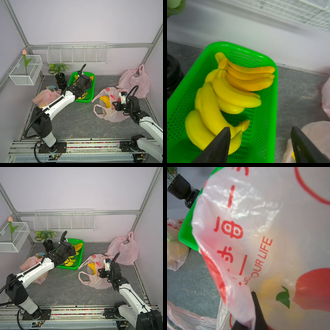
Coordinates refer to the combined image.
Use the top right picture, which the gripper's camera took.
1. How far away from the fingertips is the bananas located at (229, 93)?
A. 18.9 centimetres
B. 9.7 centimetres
A. 18.9 centimetres
